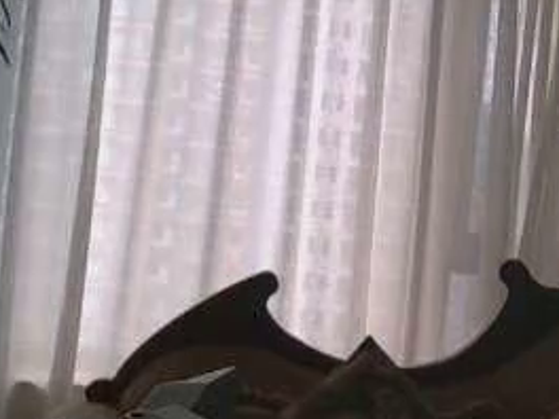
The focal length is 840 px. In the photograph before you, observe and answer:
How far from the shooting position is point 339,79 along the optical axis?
2402mm

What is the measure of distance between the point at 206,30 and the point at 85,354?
3.172 feet

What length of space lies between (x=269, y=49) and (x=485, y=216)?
0.792 m

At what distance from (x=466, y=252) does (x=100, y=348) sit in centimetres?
107.1

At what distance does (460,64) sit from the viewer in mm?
2400

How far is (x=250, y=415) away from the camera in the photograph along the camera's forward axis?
4.983ft

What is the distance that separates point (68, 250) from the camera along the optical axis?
2.411 m

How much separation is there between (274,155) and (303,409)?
103.3 cm

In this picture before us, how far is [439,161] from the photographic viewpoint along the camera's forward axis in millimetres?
2402

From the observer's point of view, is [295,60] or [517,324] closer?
[517,324]

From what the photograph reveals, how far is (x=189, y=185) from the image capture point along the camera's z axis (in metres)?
2.407

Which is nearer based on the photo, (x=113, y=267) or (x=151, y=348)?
(x=151, y=348)

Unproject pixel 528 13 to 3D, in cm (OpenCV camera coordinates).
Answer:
(73.8, -58.3, 239.8)

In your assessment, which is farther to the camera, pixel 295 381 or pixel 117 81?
pixel 117 81

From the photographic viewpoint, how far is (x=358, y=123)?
2.403 meters

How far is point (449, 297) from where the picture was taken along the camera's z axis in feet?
7.892

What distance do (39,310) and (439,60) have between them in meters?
1.331

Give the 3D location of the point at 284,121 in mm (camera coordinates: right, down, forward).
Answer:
(20, -252, 2403)

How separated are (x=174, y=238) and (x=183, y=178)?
168mm

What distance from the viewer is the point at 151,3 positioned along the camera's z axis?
2.402 metres

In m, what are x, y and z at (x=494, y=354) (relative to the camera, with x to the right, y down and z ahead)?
(0.475, 0.321, 1.806)
